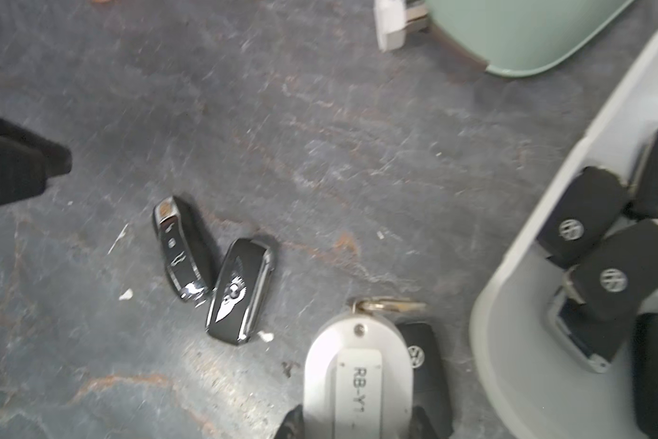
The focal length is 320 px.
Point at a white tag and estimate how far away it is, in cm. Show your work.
Position in the image: (359, 363)
Endpoints: (334, 425), (380, 426)
Size in pixels = sqrt((380 - 334)^2 + (426 - 425)^2) = 46 px
True size ≈ 1.2 cm
Depth = focal length * true size / size in pixels = 320 * 1.2 / 46 = 8.3 cm
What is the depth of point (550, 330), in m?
0.198
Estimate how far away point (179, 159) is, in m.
0.266
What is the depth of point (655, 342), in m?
0.180
